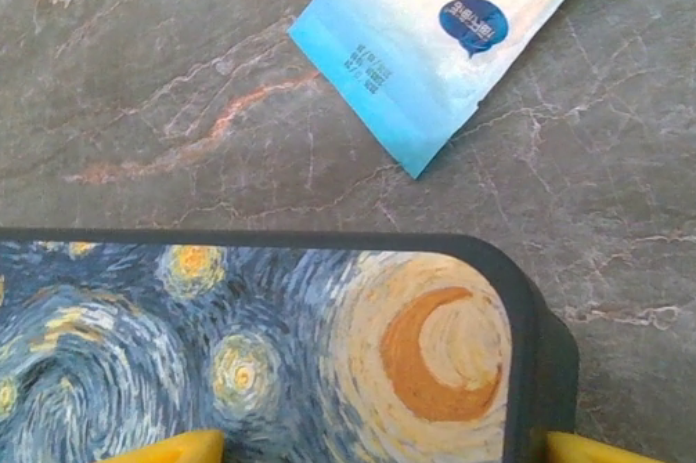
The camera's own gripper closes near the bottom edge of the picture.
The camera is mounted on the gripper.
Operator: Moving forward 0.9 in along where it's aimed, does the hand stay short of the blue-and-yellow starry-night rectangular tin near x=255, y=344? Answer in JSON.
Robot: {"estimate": false}
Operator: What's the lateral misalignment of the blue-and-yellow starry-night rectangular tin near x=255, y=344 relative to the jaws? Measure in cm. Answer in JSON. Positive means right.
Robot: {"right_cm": -2.3}
